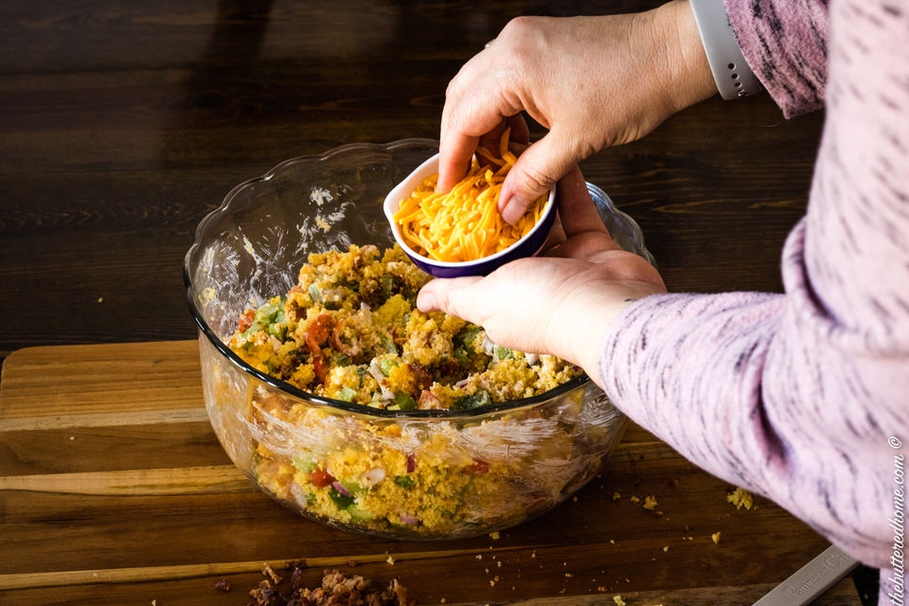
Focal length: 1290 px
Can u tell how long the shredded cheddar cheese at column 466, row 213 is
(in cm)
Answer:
approx. 8.4 cm
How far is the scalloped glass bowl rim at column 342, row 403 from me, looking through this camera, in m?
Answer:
approx. 0.635 m
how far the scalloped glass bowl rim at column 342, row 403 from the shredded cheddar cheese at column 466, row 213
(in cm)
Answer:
approx. 14.6 cm
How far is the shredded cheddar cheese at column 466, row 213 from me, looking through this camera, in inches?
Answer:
approx. 28.4 in
